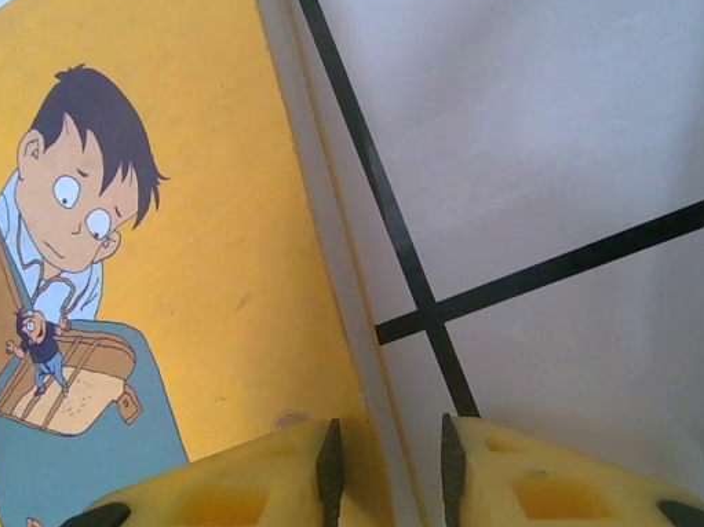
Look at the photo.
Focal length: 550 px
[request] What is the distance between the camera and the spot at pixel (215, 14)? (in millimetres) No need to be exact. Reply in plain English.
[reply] 104 mm from the camera.
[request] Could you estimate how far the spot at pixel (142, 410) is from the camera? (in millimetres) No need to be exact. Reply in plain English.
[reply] Maybe 117 mm.
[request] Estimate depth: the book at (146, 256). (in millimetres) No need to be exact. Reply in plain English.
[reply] Roughly 114 mm.
